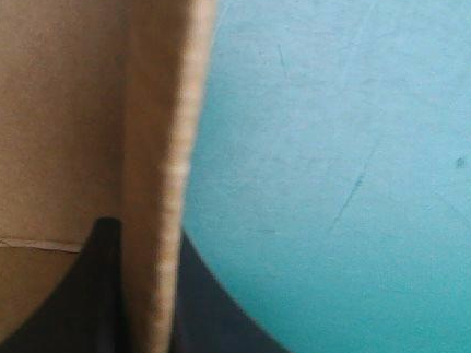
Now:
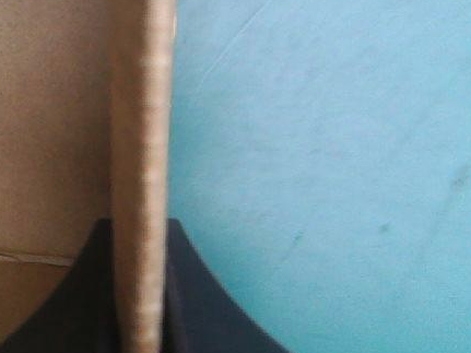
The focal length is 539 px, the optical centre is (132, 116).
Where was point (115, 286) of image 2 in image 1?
on the gripper
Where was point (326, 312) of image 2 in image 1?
[398, 264]
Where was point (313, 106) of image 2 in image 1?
[362, 26]
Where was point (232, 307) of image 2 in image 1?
on the gripper
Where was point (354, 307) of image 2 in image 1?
[432, 255]
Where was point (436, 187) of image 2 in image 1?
out of view
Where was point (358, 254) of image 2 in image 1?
[432, 194]
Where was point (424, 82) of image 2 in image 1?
out of view
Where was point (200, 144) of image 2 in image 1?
[230, 88]
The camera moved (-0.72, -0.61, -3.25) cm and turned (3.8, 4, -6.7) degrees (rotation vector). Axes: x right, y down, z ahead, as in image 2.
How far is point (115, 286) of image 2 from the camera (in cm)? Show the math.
In image 1: it moves with the camera, so can't triangulate
Estimated depth: about 9.1 cm
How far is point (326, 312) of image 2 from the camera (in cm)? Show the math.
In image 1: (398, 264)
Lens distortion: small
With the camera's turn undone = (398, 264) rotated by (-3.8, -4, 6.7) degrees = (337, 326)
Shift in y = 326 - 312 = 14 px
Pixels from centre = 326 - 116 = 210 px
Depth = (focal length * move down - pixels from centre * move ahead) / shift = (539 * (-0.61) - 210 * (-3.25)) / 14 = (-328.79 - (-682.5)) / 14 = 353.71 / 14 = 25.3 cm
